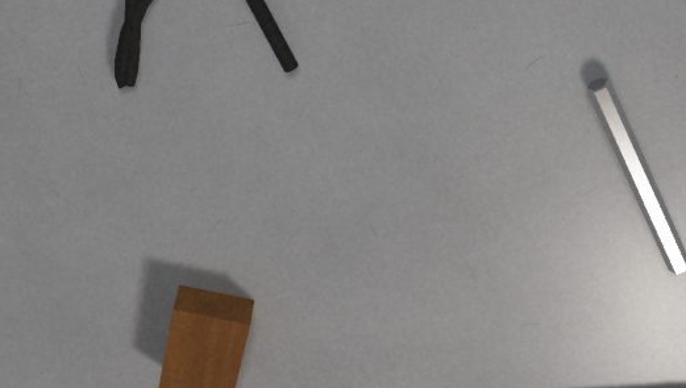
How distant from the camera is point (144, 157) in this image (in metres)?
0.335

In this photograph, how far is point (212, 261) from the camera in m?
0.359

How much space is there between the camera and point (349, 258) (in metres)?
0.357

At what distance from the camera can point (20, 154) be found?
33.5cm

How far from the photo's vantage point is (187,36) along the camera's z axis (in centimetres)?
30.9

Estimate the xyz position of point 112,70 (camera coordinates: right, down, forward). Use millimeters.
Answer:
(-77, -41, 317)

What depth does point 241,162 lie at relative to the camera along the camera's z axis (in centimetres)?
33.5

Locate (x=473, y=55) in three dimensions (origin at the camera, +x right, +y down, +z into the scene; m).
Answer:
(0.042, -0.045, 0.311)

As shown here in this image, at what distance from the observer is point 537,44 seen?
0.308 meters

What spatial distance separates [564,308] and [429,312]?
0.167 ft

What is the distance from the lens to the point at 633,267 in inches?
14.01
